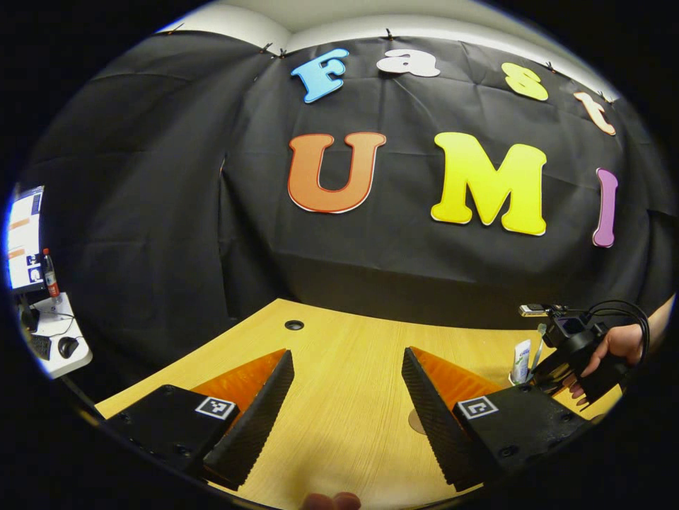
- measured depth of the spot at (x=515, y=340): 494 millimeters.
- the spot at (x=305, y=114) distance from viewpoint: 625 millimeters.
- larger camera distance the spot at (x=248, y=355) or the spot at (x=530, y=330): The spot at (x=530, y=330).
- depth to the spot at (x=455, y=113): 474 millimeters.
- depth difference (the spot at (x=240, y=149) farther than the spot at (x=384, y=421)): 379 millimeters.
